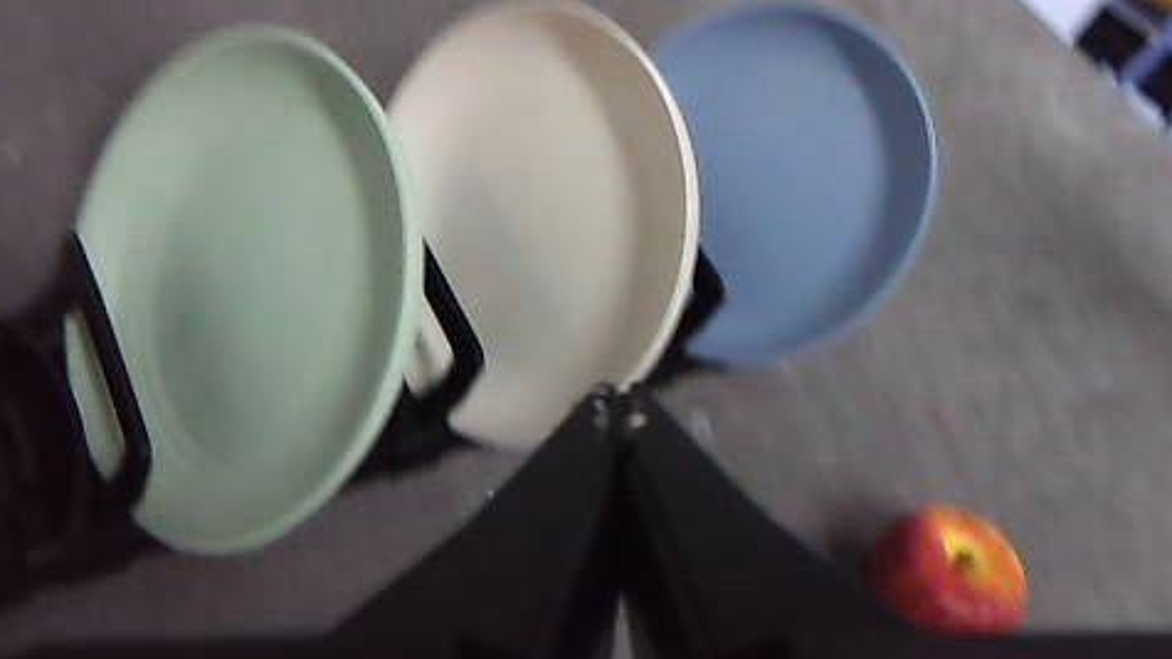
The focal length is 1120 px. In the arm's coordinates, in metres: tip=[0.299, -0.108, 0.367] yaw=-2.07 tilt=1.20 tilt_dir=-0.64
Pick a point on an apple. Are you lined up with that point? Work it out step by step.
Apple: pixel (941, 566)
Spot straight below the gripper: below the image
Gap right in the image ≈ 0.255 m
Gap up in the image ≈ 0.177 m
Image right, in the arm's axes = (cos(yaw), sin(yaw)) = (cos(-2.07), sin(-2.07)) = (-0.479, -0.878)
Image up, in the arm's axes = (-sin(yaw), cos(yaw)) = (0.878, -0.479)
Move = gap right × image right + gap up × image up = 0.255 × (-0.479, -0.878) + 0.177 × (0.878, -0.479) = (0.033, -0.309) m
New position = tip + move = (0.299, -0.108) + (0.033, -0.309) = (0.332, -0.417) m
Distance to move = √(0.033² + (-0.309)²) = 0.311 m
Lined up (within 0.02 m)? 0.311 ≥ 0.02, so no
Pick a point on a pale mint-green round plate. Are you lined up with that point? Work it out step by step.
Pale mint-green round plate: pixel (250, 238)
Spot straight below the gripper: below the image
Gap right in the image ≈ -0.069 m
Gap up in the image ≈ 0.241 m
Image right, in the arm's axes = (cos(yaw), sin(yaw)) = (cos(-2.07), sin(-2.07)) = (-0.479, -0.878)
Image up, in the arm's axes = (-sin(yaw), cos(yaw)) = (0.878, -0.479)
Move = gap right × image right + gap up × image up = -0.069 × (-0.479, -0.878) + 0.241 × (0.878, -0.479) = (0.245, -0.055) m
New position = tip + move = (0.299, -0.108) + (0.245, -0.055) = (0.544, -0.163) m
Distance to move = √(0.245² + (-0.055)²) = 0.251 m
Lined up (within 0.02 m)? 0.251 ≥ 0.02, so no
